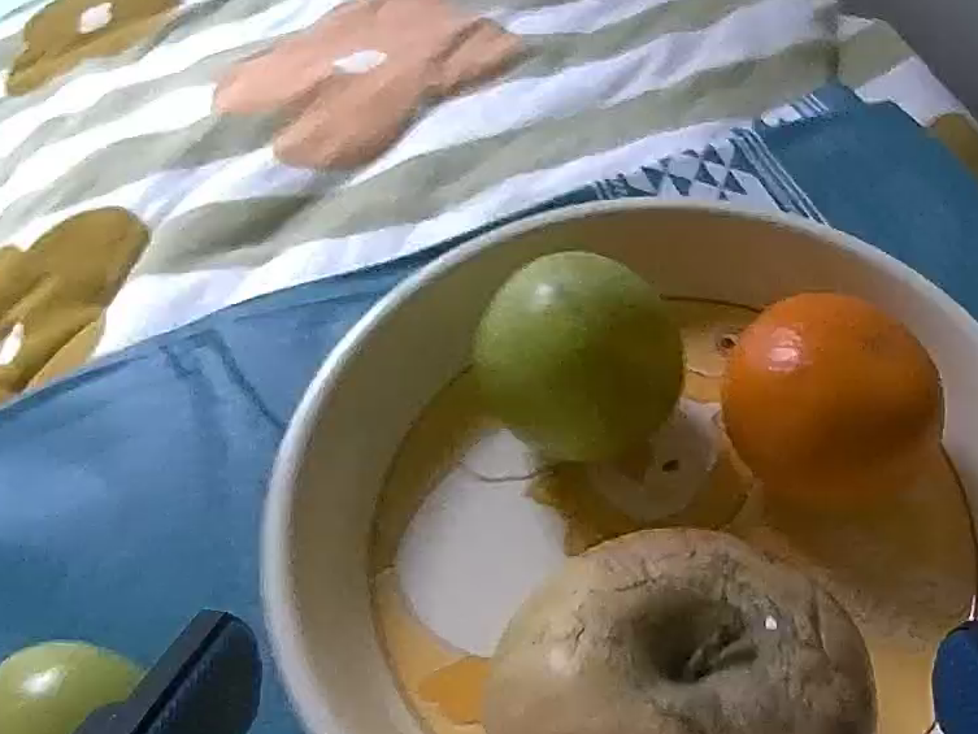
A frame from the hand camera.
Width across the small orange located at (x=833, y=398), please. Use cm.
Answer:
5.4
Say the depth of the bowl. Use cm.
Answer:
21.7
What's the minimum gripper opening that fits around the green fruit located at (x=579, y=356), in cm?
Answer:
5.2
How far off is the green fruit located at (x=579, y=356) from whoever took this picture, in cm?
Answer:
18.7
